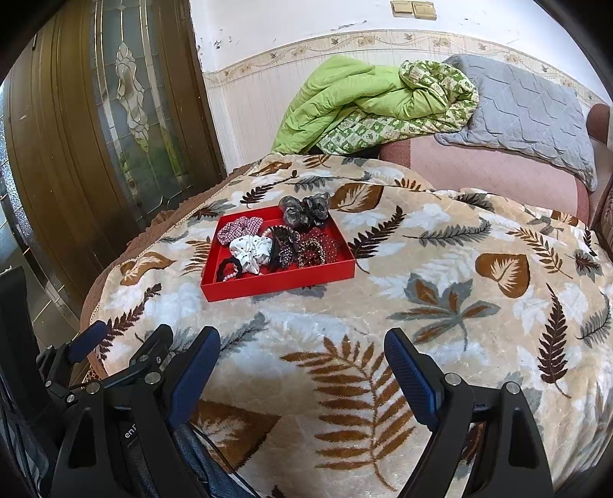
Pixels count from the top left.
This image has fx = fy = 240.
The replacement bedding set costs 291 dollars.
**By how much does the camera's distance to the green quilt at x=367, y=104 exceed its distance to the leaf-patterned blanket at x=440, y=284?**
26.9cm.

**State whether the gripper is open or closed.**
Open

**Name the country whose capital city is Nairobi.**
Kenya

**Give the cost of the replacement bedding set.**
The replacement bedding set costs 291 dollars.

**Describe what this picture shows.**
Two dark gripper arms reach over a bed with a leaf-print cover, where a red box of scrunchies sits near a folded green quilt and a grey cover.

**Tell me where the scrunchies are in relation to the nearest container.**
The scrunchies are in the red box.

